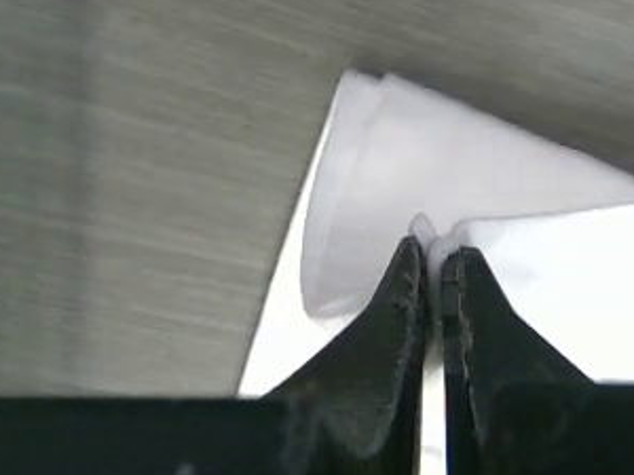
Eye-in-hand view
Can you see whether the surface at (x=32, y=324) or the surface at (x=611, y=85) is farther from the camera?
The surface at (x=32, y=324).

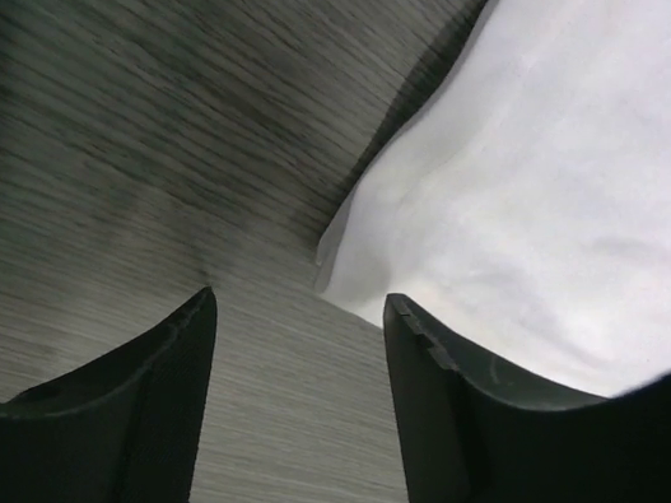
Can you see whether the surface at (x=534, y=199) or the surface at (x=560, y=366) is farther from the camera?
The surface at (x=560, y=366).

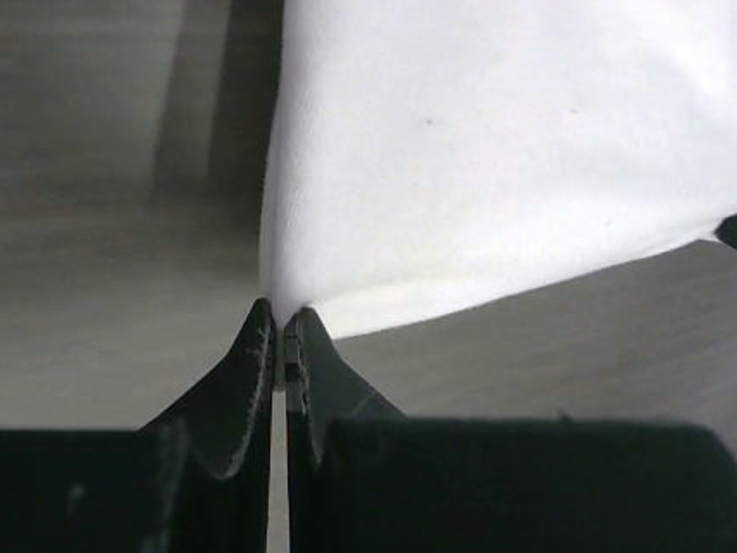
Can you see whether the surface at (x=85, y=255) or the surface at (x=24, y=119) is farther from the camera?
The surface at (x=85, y=255).

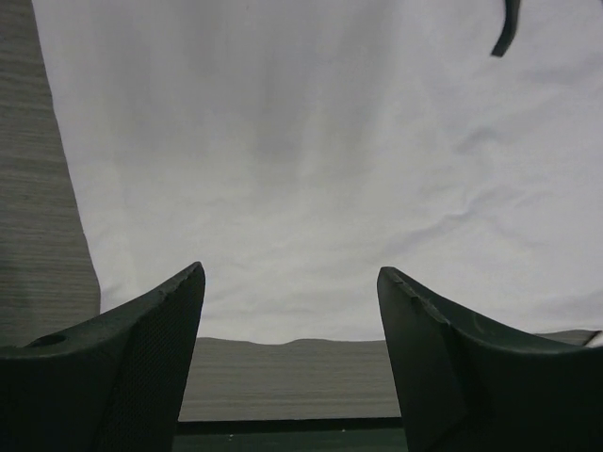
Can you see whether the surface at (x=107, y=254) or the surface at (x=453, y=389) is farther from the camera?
The surface at (x=107, y=254).

